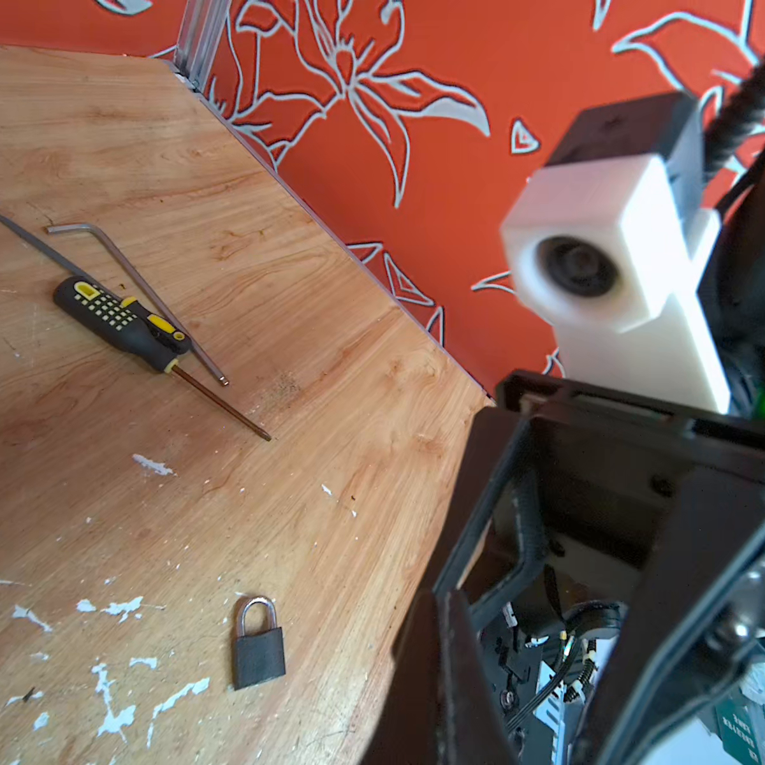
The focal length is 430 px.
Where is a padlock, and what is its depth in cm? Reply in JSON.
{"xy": [258, 649], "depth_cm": 29.2}
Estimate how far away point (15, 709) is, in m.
0.223
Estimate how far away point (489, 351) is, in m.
0.705
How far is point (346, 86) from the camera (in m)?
0.598
